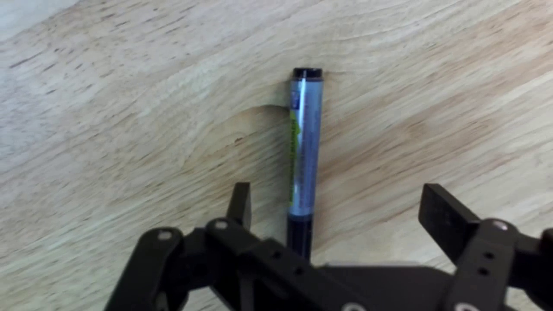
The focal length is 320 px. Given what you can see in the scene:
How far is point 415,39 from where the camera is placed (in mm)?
192

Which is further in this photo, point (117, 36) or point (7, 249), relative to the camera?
point (7, 249)

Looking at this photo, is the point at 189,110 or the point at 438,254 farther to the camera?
the point at 438,254

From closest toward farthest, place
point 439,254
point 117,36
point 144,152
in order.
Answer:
1. point 117,36
2. point 144,152
3. point 439,254

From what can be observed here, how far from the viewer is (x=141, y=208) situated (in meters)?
0.201

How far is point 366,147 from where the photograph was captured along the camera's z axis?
0.210 m

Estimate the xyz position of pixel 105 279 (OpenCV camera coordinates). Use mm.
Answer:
(-116, 82, 213)

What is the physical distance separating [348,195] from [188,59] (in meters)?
0.134

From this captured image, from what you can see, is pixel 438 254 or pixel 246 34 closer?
pixel 246 34

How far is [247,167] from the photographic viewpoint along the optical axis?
203 millimetres

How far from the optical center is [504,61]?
0.205 meters

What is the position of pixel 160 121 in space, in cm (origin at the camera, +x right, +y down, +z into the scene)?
(-6.9, -2.1, 18.6)

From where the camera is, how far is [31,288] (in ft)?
0.682

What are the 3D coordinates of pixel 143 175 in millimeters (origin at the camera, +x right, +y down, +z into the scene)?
(-83, 11, 195)

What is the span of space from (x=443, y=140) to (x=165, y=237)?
0.625 feet

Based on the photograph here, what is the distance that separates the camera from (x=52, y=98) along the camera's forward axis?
17.5 cm

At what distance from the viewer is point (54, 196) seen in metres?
0.191

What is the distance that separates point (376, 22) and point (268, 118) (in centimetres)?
8.4

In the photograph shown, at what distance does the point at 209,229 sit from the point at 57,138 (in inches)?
5.04

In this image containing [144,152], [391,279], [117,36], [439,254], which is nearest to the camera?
[391,279]

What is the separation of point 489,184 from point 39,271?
314mm

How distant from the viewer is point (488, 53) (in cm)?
20.1

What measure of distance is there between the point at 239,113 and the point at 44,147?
4.47 inches
